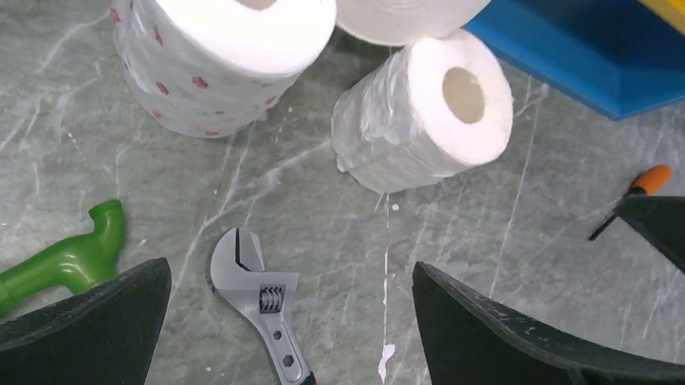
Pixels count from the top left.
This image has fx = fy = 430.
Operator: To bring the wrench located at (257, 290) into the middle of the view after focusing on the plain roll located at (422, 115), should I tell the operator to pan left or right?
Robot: left
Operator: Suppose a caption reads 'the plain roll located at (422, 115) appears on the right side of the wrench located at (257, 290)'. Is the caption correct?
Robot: yes
